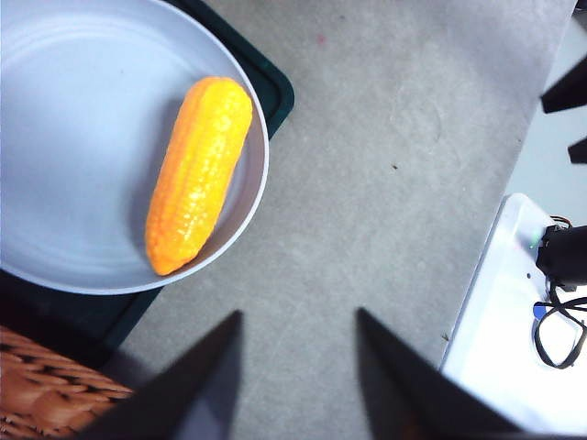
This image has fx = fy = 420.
Q1. Length of the corn in mm?
A1. Roughly 135 mm.

Q2. need width of the corn
(Unit: mm)
A2. Roughly 43 mm.

Q3. Quick one: depth of the corn in mm?
A3. Roughly 259 mm.

